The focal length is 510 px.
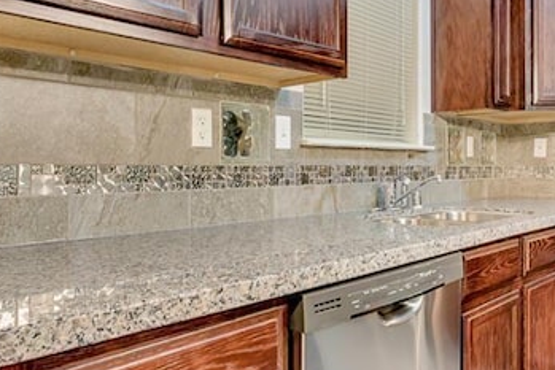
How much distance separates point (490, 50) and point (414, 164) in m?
0.66

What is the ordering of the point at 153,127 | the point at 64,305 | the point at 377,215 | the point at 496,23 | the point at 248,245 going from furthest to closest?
the point at 496,23 > the point at 377,215 > the point at 153,127 > the point at 248,245 > the point at 64,305

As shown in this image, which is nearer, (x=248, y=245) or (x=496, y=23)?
(x=248, y=245)

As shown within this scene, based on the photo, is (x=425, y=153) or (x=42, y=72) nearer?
(x=42, y=72)

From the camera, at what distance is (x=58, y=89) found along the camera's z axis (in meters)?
1.31

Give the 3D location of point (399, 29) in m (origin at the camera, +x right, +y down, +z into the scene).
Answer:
(0.60, -0.76, 2.44)

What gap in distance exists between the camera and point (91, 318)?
72cm

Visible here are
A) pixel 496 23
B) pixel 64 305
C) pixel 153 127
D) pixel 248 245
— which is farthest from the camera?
pixel 496 23

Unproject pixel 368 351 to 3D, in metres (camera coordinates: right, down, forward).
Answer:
(0.21, 0.38, 1.17)

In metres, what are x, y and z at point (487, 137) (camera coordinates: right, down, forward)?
(1.26, -0.29, 2.96)

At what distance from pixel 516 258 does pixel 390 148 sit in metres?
0.76

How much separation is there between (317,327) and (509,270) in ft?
3.21

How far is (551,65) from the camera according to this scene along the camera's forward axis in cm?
242

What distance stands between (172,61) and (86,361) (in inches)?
34.8

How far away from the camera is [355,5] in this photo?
2.20 metres

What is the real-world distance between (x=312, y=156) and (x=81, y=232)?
0.89 metres

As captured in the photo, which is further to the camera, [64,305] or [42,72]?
[42,72]

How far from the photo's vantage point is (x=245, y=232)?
1487 millimetres

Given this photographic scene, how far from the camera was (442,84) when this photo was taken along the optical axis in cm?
254

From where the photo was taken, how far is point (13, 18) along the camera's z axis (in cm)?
101

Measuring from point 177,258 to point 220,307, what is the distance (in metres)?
0.27

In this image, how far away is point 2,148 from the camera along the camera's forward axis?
123 cm

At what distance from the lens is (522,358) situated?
1786 millimetres
